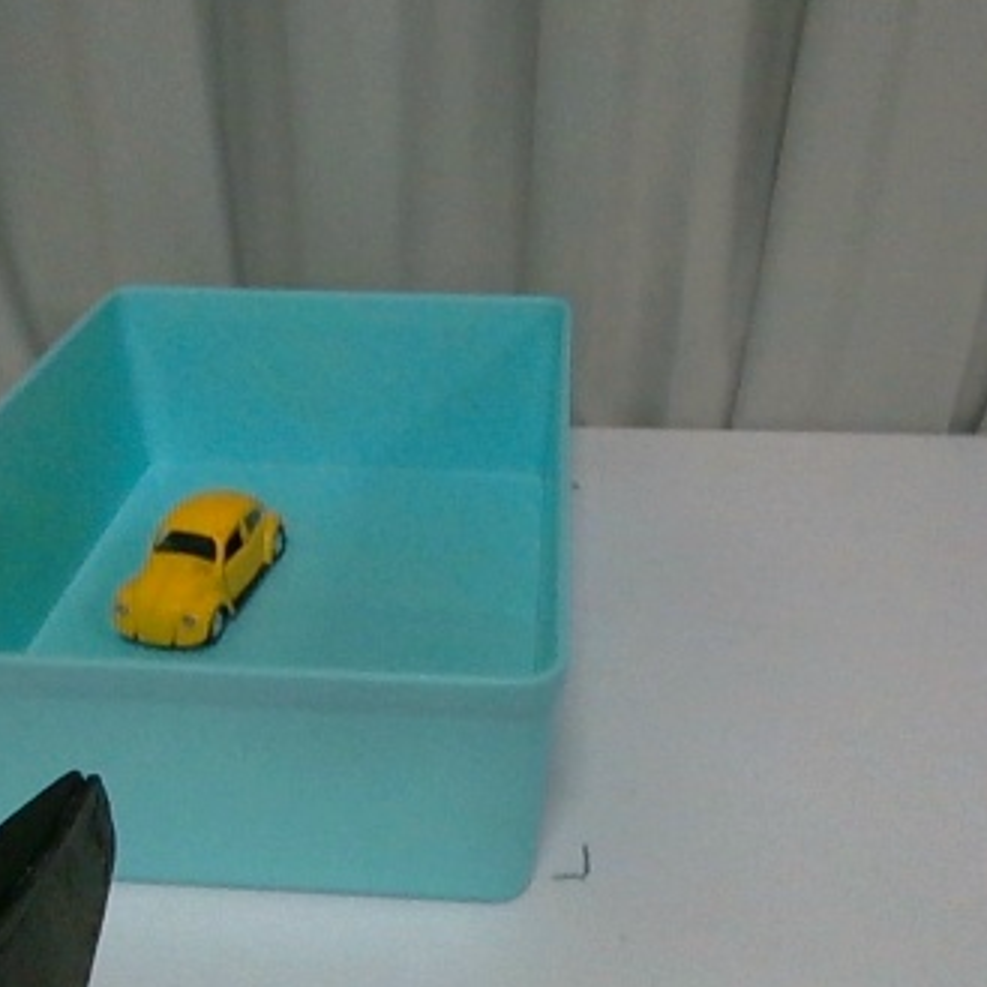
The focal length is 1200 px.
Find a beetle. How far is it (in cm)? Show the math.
Location: (202, 568)
Endpoints: (141, 643), (253, 495)
Size in the image = sqrt((253 - 141)^2 + (643 - 495)^2) = 186 px
Actual size ≈ 8.4 cm
Distance from the camera = focal length * actual size / size in the image = 1200 * 8.4 / 186 = 54.2 cm
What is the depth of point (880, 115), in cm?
57.7
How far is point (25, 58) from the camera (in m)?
0.591
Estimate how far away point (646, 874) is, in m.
0.429
